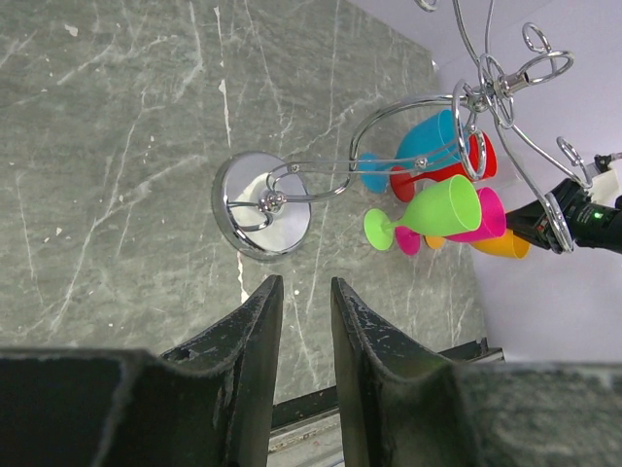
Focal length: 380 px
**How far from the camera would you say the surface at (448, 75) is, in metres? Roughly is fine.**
0.96

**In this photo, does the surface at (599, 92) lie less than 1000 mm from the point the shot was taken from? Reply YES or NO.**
YES

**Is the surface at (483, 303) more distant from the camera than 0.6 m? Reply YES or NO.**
YES

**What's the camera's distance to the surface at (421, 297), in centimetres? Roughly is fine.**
70

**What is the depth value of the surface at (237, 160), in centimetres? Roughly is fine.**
48

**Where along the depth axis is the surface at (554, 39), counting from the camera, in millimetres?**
780

